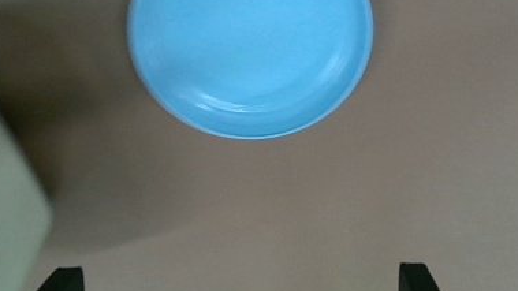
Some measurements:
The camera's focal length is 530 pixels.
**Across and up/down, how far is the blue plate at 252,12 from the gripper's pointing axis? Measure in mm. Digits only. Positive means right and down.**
-13, -88

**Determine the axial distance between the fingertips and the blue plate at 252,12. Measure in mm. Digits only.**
295

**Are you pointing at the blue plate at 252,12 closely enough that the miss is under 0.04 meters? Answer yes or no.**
no

